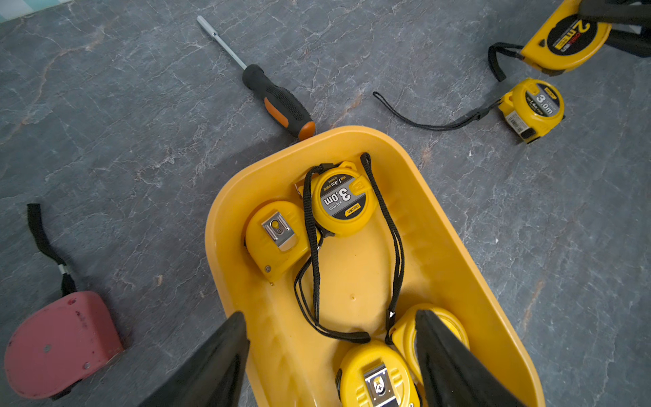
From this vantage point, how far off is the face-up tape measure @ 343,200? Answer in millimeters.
Approximately 198 millimeters
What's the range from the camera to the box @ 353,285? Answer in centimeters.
Approximately 21.1 centimeters
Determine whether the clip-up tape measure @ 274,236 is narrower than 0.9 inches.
No
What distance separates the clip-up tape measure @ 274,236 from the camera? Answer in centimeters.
Approximately 19.2 centimeters
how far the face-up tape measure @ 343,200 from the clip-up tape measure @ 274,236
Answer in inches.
Approximately 2.6 inches
